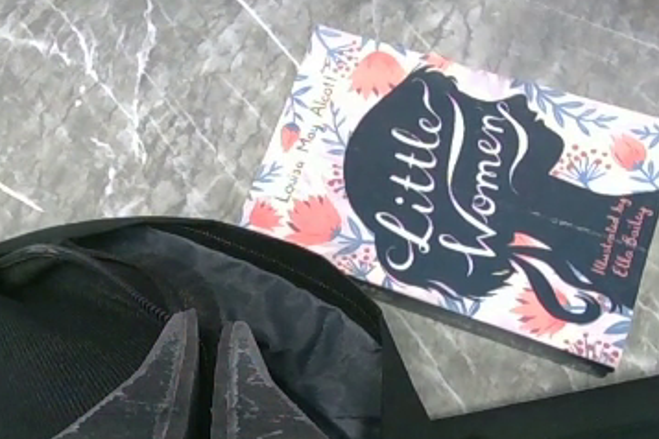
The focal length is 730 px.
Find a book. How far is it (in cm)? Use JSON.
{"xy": [490, 198], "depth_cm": 37.6}
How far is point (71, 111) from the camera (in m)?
0.439
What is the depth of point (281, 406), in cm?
9.5
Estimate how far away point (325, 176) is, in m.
0.397
